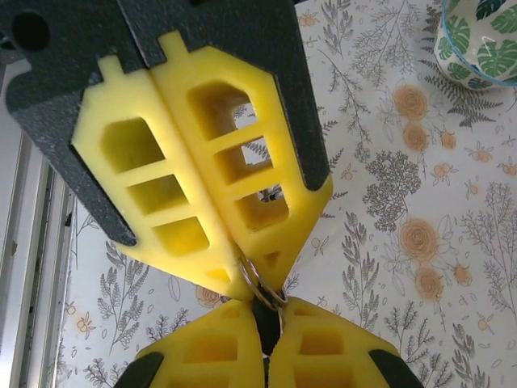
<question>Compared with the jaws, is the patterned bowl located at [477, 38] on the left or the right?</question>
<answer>right</answer>
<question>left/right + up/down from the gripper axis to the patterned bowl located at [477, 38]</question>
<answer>9.8 in to the right and 3.2 in up</answer>
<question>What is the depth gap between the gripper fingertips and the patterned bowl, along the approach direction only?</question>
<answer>12.9 in</answer>
